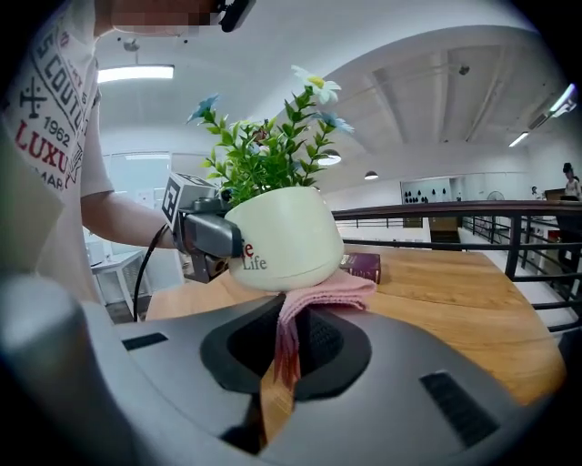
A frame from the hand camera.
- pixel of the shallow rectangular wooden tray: no shallow rectangular wooden tray in view
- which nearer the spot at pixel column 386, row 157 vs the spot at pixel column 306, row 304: the spot at pixel column 306, row 304
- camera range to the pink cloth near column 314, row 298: 0.089 metres
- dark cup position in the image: not found
